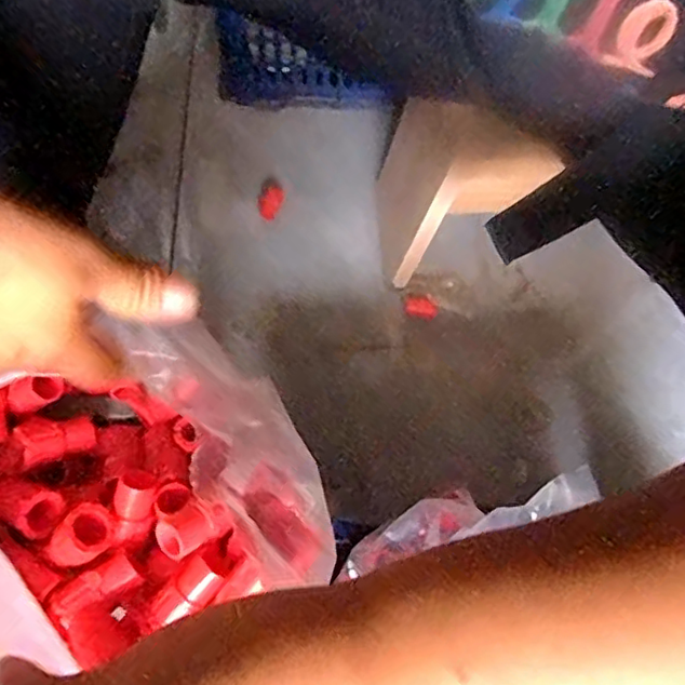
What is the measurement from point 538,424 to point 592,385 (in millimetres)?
76

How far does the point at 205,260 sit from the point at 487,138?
41.7 cm

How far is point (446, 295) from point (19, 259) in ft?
1.860

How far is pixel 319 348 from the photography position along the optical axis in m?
0.745

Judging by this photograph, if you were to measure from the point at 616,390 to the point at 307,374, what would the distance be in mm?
332

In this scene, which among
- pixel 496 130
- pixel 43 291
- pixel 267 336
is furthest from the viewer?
pixel 267 336

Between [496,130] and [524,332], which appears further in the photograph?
[524,332]

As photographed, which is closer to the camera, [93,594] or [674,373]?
[93,594]

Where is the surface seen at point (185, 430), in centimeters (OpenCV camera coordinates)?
(-8.6, 4.8, 35.5)

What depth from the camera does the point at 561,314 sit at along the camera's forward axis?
731 mm

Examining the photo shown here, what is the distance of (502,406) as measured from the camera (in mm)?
691

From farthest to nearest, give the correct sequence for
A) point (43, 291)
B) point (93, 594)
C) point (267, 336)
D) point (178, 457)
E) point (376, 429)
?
point (267, 336)
point (376, 429)
point (178, 457)
point (93, 594)
point (43, 291)

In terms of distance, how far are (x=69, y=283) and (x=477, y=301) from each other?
565 millimetres

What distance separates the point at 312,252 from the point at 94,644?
584 millimetres

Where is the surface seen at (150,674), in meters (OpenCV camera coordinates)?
(-0.046, 0.079, 0.156)

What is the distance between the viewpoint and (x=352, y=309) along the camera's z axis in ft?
2.532

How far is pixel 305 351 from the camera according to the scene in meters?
0.747

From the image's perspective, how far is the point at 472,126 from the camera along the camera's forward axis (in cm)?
49.2

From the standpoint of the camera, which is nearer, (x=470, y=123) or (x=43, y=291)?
(x=43, y=291)

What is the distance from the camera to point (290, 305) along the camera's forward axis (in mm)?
782

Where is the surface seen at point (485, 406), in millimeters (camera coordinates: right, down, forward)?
(152, 68, 693)

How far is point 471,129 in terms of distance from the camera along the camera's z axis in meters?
0.493

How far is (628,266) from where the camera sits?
2.399ft
